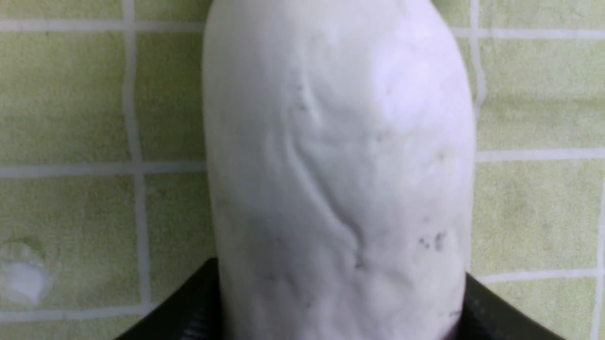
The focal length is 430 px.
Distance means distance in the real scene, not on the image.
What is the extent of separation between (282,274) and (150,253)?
0.209 ft

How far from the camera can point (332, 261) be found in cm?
7.4

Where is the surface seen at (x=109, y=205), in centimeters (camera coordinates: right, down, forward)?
(-5.6, 0.8, 12.0)

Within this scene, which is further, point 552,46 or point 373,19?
point 552,46

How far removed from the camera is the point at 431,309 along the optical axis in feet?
0.27

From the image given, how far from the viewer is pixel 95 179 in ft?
0.39

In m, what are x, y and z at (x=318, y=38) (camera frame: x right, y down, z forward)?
(0.001, -0.023, 0.071)

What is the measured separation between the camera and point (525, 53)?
137 mm

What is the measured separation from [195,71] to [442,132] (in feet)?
0.24

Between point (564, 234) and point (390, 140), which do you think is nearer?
point (390, 140)

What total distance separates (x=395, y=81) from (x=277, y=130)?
0.02 metres

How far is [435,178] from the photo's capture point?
79 mm

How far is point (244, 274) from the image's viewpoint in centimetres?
8.0

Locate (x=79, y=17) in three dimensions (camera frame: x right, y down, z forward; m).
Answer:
(-0.061, -0.042, 0.113)

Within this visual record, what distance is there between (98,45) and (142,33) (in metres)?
0.01

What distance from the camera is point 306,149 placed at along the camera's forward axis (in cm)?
7.2

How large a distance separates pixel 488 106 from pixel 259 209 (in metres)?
0.09

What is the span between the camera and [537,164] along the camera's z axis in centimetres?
14.3

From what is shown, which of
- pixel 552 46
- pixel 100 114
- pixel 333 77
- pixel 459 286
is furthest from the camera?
pixel 552 46

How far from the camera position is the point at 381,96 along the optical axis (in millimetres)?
73

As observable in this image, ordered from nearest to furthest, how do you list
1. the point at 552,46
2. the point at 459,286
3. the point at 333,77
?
the point at 333,77 → the point at 459,286 → the point at 552,46

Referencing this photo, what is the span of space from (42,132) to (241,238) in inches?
2.85

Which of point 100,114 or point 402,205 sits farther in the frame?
point 100,114
